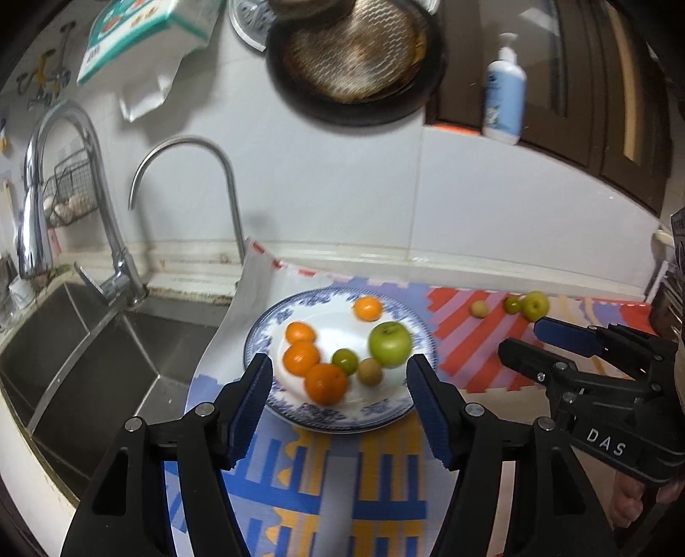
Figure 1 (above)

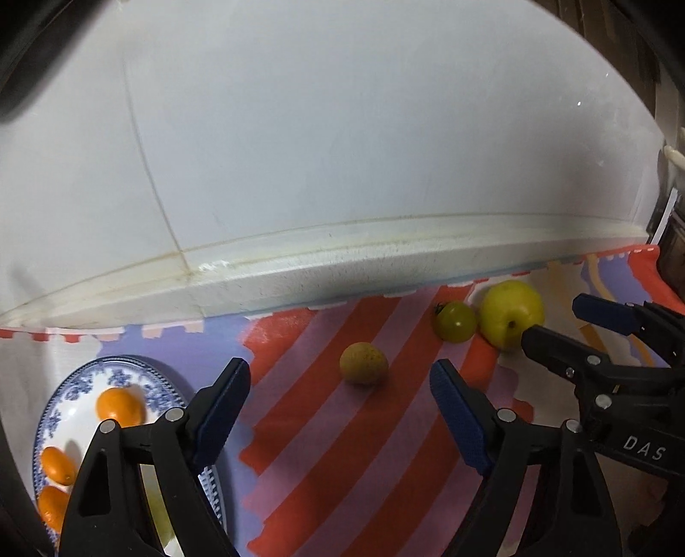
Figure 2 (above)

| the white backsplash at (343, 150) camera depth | 0.131m |
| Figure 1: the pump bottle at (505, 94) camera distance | 0.231m |
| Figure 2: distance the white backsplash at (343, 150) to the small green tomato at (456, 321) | 0.124m |
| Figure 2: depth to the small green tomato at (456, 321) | 0.155m |
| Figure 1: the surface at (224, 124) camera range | 0.300m |
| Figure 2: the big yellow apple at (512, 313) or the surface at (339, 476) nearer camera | The surface at (339, 476) |
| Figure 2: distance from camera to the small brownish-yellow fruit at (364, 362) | 0.141m |
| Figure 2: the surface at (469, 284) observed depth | 0.190m |
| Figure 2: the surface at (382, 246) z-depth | 0.174m |
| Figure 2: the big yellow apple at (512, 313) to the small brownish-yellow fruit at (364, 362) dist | 0.095m |
